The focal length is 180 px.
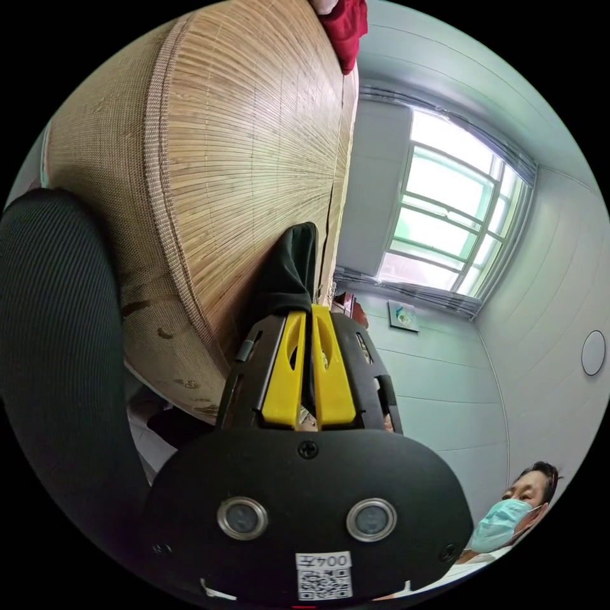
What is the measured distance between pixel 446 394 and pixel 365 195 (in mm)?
3649

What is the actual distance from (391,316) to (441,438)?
2.396 metres

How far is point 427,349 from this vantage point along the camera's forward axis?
2.878 meters

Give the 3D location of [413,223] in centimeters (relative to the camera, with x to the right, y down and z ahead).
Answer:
(201.4, -164.7, 280.2)

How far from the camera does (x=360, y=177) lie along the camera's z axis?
2.484m

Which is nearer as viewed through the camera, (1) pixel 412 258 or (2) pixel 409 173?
(2) pixel 409 173

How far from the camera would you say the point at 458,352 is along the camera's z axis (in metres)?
2.803

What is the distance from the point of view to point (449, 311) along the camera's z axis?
11.676 feet

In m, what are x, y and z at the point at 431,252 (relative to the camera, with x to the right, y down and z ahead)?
(2.562, -1.197, 3.061)

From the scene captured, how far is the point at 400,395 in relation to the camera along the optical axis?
2256 mm

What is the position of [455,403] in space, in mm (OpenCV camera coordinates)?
(2446, 1526, 2096)

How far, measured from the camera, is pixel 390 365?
2.610 m

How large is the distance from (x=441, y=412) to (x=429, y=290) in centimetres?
251.3

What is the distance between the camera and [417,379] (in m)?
2.474

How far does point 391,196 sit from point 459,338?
10.657 feet

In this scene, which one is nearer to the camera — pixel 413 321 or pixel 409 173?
pixel 409 173

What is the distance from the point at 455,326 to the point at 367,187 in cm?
353.7

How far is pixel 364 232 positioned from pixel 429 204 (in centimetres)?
139.1

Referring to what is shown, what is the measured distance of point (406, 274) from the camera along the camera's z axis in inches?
138.61

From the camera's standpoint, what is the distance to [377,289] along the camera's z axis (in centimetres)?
374.9
